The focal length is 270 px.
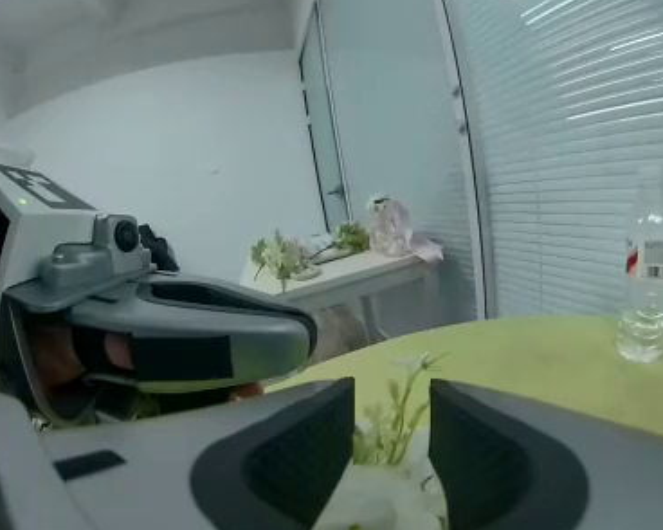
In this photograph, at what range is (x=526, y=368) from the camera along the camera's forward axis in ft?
0.92

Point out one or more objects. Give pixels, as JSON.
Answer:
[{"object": "white blossoms", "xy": [381, 527]}]

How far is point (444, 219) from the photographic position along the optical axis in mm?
780

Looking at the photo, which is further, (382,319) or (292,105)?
(292,105)

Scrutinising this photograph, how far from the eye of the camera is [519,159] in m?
0.47

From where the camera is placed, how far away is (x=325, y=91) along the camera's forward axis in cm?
159.2

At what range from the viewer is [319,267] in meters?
0.83

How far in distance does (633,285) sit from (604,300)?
0.24m

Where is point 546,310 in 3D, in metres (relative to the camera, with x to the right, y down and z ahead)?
(0.493, 0.117, 0.509)

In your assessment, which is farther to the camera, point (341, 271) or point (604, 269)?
point (341, 271)

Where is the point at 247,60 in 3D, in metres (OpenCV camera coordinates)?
(-0.862, -1.876, 2.186)

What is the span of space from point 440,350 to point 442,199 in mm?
534

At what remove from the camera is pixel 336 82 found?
1.37m

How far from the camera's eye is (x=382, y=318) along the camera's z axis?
159.1cm

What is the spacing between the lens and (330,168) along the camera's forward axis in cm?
190.9

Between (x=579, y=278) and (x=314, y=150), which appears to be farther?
(x=314, y=150)

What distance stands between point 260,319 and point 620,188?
54.5 centimetres

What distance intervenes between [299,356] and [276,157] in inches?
100.09
